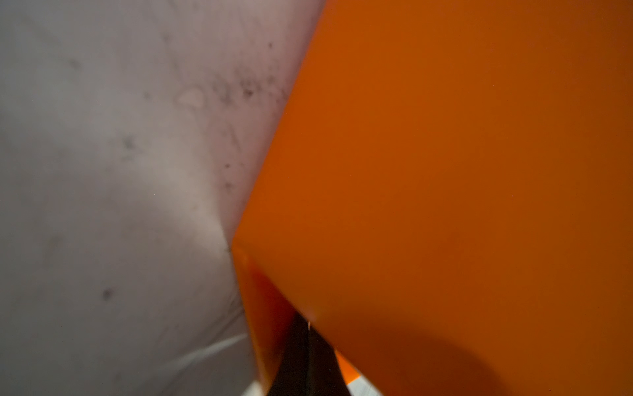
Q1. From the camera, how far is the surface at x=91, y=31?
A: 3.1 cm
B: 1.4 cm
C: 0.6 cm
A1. A

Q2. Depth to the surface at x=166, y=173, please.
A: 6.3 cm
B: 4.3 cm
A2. B

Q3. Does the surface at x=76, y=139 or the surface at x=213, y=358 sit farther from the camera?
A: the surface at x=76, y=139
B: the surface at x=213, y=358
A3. B

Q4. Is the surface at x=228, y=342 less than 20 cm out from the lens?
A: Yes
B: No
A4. A

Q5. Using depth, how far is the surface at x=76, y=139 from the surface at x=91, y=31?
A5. 1.4 cm

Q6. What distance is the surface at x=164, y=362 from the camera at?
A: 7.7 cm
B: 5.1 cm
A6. B

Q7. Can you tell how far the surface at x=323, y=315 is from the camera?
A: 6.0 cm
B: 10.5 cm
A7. A

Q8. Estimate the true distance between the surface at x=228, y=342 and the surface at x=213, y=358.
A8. 0.5 cm

